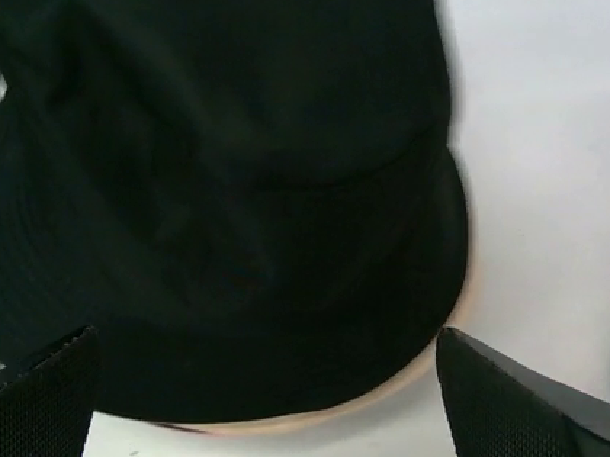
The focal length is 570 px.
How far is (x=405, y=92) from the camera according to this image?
18.3 centimetres

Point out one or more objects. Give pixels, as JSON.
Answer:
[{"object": "black hat", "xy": [211, 164]}]

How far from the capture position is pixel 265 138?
6.43 inches

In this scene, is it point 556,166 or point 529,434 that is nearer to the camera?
point 529,434

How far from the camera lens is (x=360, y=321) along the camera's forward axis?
27.0 centimetres

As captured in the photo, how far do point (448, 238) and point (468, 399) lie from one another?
0.18 metres

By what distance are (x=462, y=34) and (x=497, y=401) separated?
1.630 ft

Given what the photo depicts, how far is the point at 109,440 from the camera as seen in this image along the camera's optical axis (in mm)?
353

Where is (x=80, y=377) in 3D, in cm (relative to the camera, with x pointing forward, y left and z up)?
(12.8, 5.2, -3.5)

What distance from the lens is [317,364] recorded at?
265 mm

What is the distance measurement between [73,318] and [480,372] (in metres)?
0.19

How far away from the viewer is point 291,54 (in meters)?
0.17

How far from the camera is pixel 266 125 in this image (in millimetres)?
164

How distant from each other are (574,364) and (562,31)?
0.32 metres

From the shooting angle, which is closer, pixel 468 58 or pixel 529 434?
pixel 529 434

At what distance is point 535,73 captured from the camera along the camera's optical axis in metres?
0.52

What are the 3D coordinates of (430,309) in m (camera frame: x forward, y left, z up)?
(0.289, -0.063, -0.041)

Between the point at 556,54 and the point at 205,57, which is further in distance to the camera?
the point at 556,54
